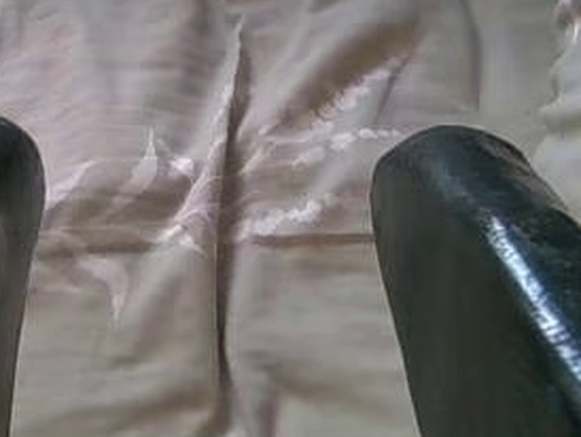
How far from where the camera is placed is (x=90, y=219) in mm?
408

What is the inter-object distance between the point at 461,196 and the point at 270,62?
39.5 cm

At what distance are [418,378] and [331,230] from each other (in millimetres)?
301

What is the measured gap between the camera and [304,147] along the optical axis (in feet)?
1.423

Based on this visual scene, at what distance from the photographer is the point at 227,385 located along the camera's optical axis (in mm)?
363

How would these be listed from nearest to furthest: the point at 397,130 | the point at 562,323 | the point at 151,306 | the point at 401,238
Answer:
the point at 562,323, the point at 401,238, the point at 151,306, the point at 397,130

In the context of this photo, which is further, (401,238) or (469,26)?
(469,26)

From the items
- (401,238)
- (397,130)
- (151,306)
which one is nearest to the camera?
(401,238)

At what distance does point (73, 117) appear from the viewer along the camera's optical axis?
0.451m

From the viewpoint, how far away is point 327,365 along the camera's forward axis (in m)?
0.367

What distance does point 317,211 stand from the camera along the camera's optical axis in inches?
16.16

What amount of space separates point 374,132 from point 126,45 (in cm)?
15.5

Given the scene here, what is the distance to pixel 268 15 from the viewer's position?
1.630 feet

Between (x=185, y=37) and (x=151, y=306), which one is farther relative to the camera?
(x=185, y=37)

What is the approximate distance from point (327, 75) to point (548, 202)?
388 mm

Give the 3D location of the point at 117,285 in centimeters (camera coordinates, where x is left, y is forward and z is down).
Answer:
(8.0, 39.0, 3.1)

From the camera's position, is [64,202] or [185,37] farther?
[185,37]

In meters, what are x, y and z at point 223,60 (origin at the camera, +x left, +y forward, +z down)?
(0.038, 0.475, -0.088)

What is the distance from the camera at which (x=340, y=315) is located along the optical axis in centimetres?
38.0

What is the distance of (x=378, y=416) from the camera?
13.93 inches

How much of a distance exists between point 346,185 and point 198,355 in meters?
0.110

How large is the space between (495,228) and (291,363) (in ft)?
0.964

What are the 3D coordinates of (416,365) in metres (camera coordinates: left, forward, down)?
(-0.014, 0.104, 0.017)
